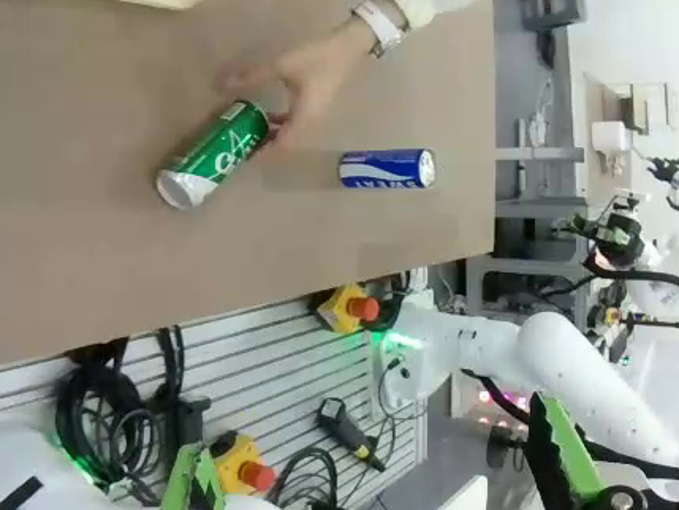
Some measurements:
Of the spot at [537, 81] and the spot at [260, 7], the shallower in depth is the spot at [260, 7].
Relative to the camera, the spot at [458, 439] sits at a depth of 3.26 metres.
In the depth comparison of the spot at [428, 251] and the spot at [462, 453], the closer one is the spot at [428, 251].
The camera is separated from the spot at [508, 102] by 3.57 metres.
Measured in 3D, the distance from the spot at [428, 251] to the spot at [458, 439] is 2.58 metres.
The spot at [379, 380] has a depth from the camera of 1.14 metres.
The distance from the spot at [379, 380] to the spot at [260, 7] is 0.76 metres.
